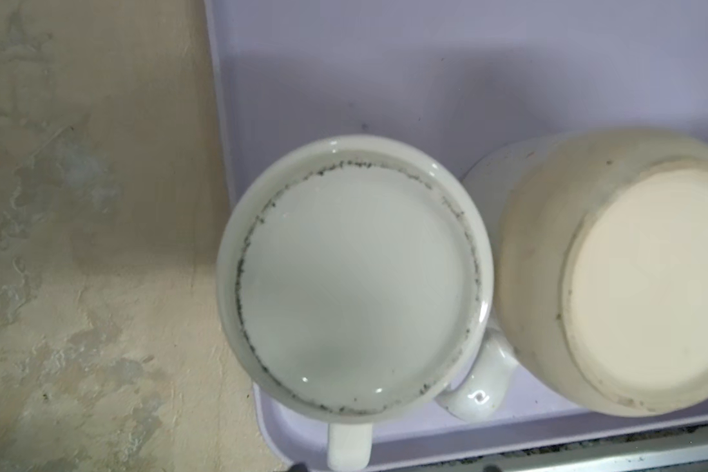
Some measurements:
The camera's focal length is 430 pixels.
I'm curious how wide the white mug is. 3 in.
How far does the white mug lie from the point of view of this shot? 5 in.
